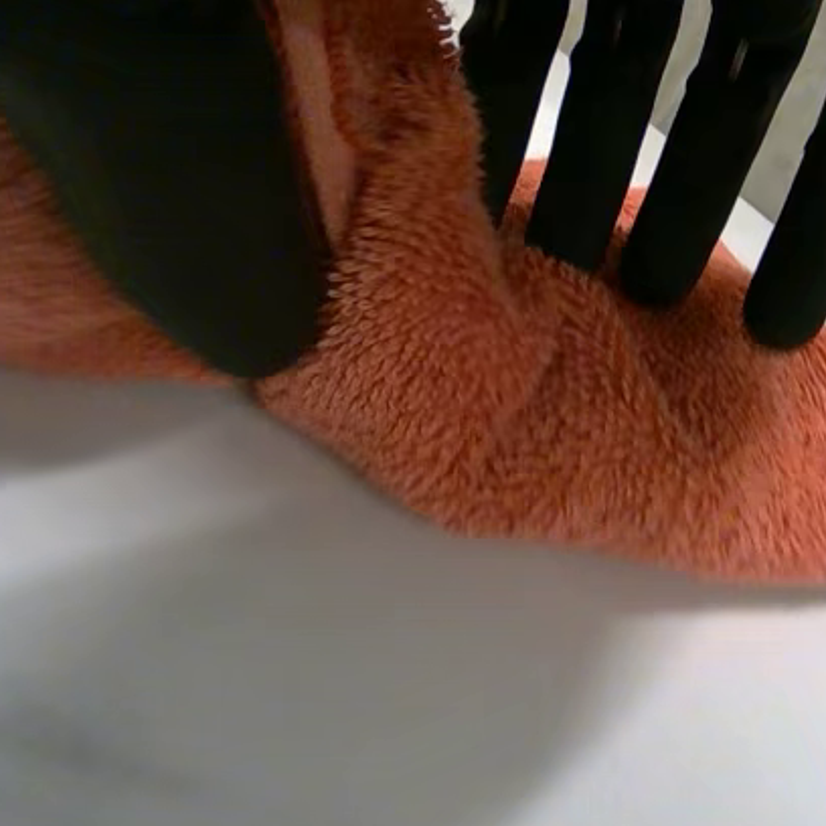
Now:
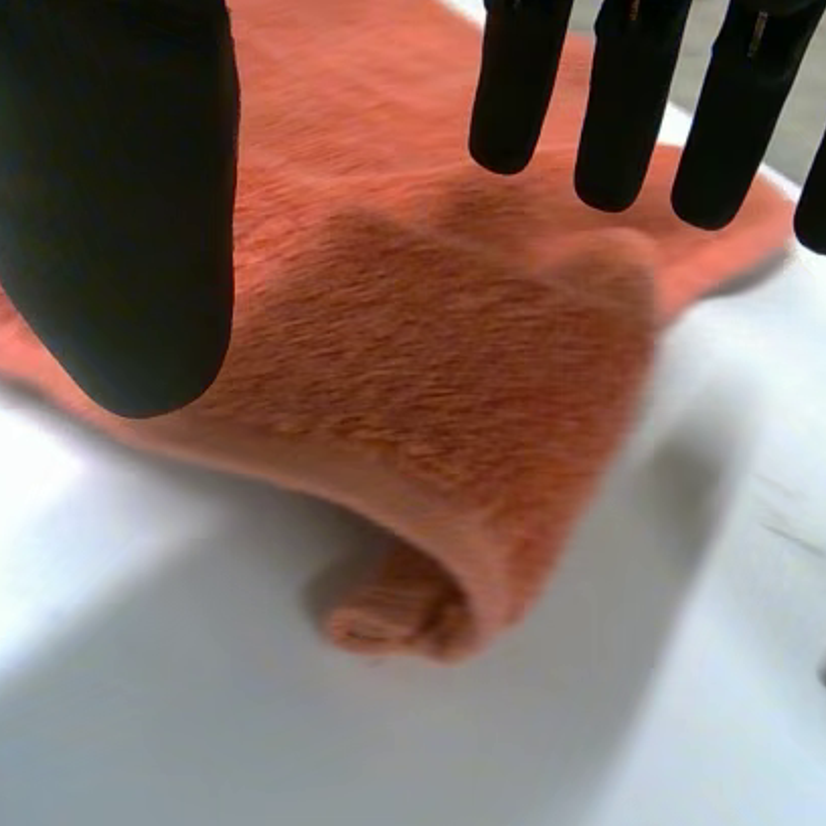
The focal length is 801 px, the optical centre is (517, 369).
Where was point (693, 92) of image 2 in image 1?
out of view
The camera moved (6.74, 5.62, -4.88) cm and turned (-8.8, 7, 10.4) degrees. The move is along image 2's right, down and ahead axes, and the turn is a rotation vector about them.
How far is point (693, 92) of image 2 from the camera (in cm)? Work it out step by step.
Same point in image 1: out of view, so can't triangulate
Depth ≈ 54.6 cm
